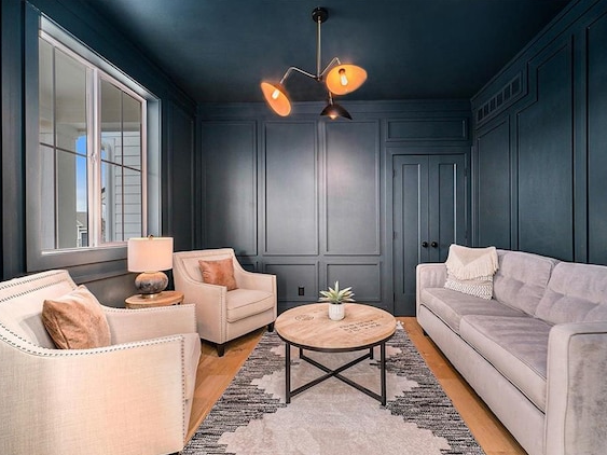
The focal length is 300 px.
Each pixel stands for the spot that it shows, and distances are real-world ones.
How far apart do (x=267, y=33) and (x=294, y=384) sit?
9.11ft

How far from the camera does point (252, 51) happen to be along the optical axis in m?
2.77

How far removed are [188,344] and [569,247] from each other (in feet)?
9.13

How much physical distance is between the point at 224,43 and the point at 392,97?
6.91ft

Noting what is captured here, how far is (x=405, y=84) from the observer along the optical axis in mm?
3373

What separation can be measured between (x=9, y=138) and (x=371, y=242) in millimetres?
3377

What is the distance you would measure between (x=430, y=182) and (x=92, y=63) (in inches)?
145

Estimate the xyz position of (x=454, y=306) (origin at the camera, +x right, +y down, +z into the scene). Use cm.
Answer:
(122, 64, 236)

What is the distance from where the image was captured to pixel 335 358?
250 centimetres

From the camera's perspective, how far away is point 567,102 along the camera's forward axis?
7.33 feet

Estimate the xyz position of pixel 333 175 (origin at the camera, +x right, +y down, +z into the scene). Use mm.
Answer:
(403, -686, 3897)

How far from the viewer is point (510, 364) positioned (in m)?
1.51

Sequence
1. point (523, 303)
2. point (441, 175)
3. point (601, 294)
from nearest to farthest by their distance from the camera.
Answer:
point (601, 294) → point (523, 303) → point (441, 175)

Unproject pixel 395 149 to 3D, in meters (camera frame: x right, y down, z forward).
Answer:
(1.20, -1.02, 3.83)

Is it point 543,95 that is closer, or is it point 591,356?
point 591,356

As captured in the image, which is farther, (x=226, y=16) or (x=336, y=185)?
(x=336, y=185)

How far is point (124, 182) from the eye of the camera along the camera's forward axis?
2911 mm

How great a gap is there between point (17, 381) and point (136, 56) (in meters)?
2.72

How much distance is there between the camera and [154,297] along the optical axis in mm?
2430

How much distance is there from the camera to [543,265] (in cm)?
220

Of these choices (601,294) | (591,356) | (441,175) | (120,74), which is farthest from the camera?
(441,175)

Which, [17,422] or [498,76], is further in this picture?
[498,76]

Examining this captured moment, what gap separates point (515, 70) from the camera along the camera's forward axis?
289 cm
